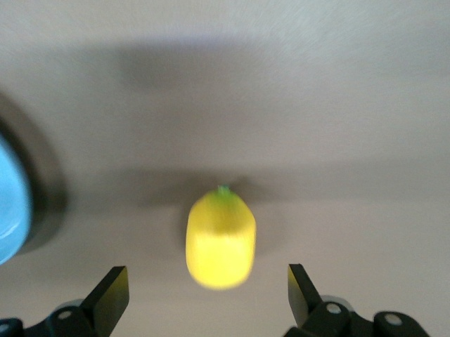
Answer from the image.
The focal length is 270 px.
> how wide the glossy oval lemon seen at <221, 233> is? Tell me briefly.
Width-wise, the glossy oval lemon seen at <221, 233> comes in at 5.8 centimetres.
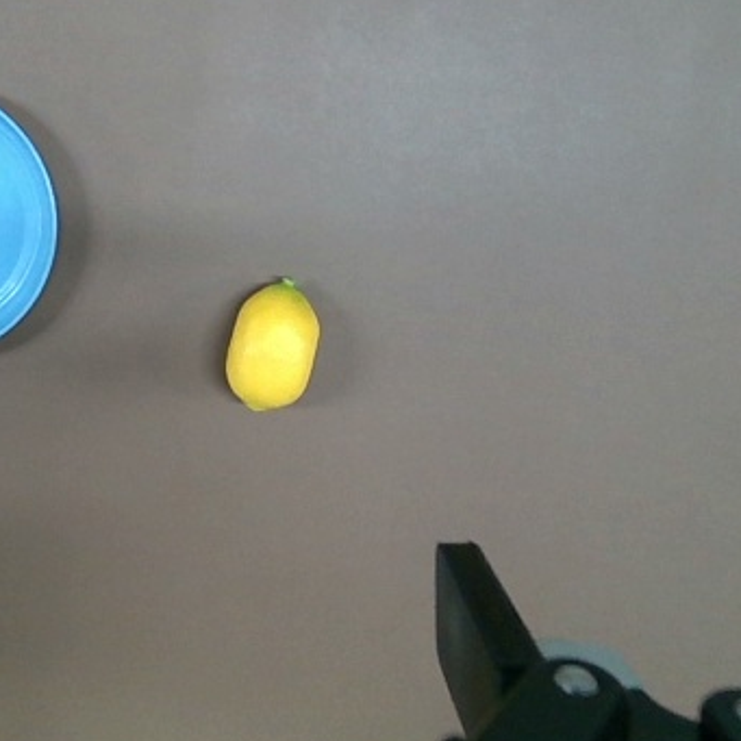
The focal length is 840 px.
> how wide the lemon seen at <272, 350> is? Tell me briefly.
Width-wise, the lemon seen at <272, 350> comes in at 5.5 centimetres.
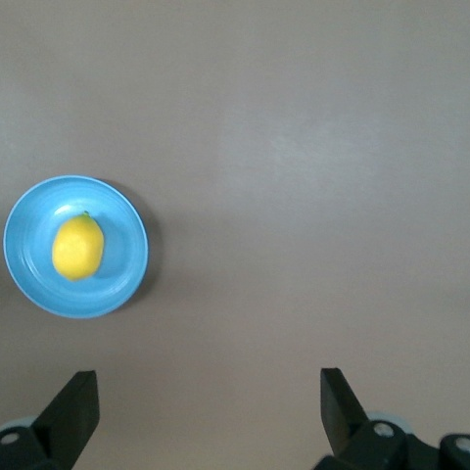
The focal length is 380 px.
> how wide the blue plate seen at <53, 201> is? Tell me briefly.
Width-wise, the blue plate seen at <53, 201> comes in at 20.2 centimetres.
